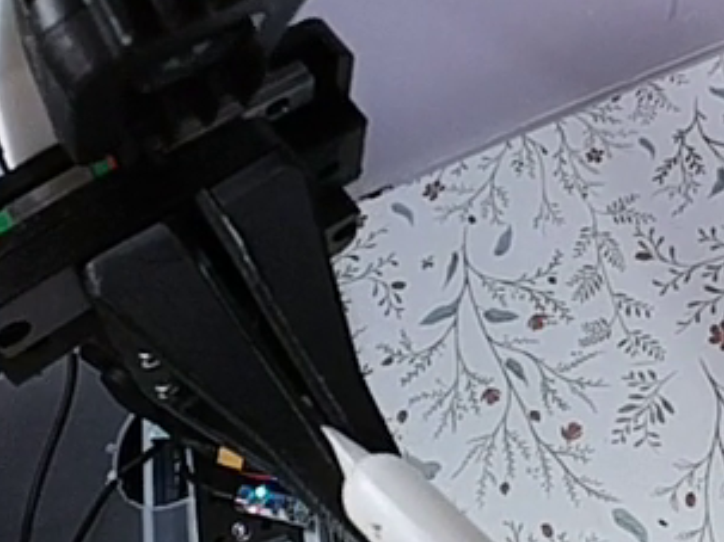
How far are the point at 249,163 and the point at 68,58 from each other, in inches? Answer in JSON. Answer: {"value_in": 3.0}
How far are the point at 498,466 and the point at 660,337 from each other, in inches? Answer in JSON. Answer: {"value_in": 4.8}
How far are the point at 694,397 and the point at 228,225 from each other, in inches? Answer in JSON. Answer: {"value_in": 13.7}
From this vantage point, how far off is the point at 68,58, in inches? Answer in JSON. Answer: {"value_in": 3.3}
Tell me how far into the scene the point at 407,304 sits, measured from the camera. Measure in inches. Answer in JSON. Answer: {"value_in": 21.7}
